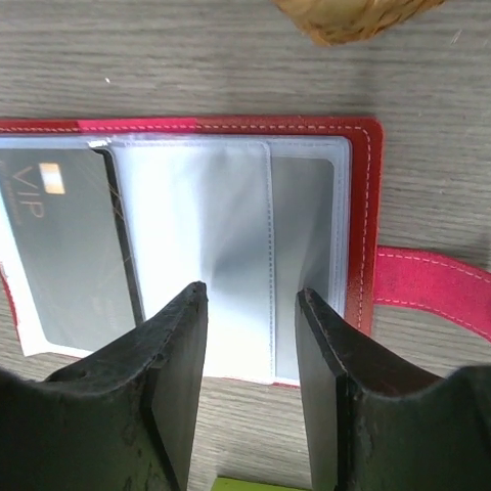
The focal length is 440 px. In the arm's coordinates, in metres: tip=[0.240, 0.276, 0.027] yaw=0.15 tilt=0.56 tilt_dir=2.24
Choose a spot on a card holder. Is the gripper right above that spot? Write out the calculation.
Card holder: pixel (230, 202)
Going straight down, the gripper lands at: (256, 287)
Offset right in the picture ≈ -0.009 m
Offset up in the picture ≈ 0.031 m
Picture right, in the arm's axes = (cos(yaw), sin(yaw)) = (cos(0.15), sin(0.15)) = (0.989, 0.149)
Picture up, in the arm's axes = (-sin(yaw), cos(yaw)) = (-0.149, 0.989)
Move = offset right × picture right + offset up × picture up = -0.009 × (0.989, 0.149) + 0.031 × (-0.149, 0.989) = (-0.014, 0.029) m
Goal = tip + move = (0.240, 0.276) + (-0.014, 0.029) = (0.226, 0.305) m
Length of the move = √((-0.014)² + 0.029²) = 0.032 m
Lined up (within 0.02 m)? 0.032 ≥ 0.02, so no
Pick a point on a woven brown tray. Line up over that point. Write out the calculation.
Woven brown tray: pixel (339, 20)
Going straight down, the gripper lands at: (256, 287)
Offset right in the picture ≈ 0.025 m
Offset up in the picture ≈ 0.083 m
Picture right, in the arm's axes = (cos(yaw), sin(yaw)) = (cos(0.15), sin(0.15)) = (0.989, 0.149)
Picture up, in the arm's axes = (-sin(yaw), cos(yaw)) = (-0.149, 0.989)
Move = offset right × picture right + offset up × picture up = 0.025 × (0.989, 0.149) + 0.083 × (-0.149, 0.989) = (0.012, 0.086) m
Goal = tip + move = (0.240, 0.276) + (0.012, 0.086) = (0.252, 0.362) m
Length of the move = √(0.012² + 0.086²) = 0.087 m
Lined up already (within 0.02 m)? 0.087 ≥ 0.02, so no
